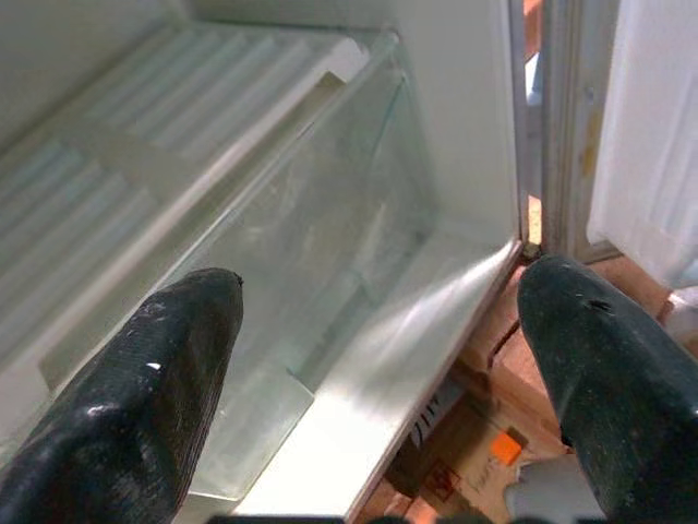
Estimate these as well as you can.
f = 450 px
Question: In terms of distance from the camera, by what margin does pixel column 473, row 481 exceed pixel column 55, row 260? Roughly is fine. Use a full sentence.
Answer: Compared with pixel column 55, row 260, pixel column 473, row 481 is farther from the lens by 30 centimetres.

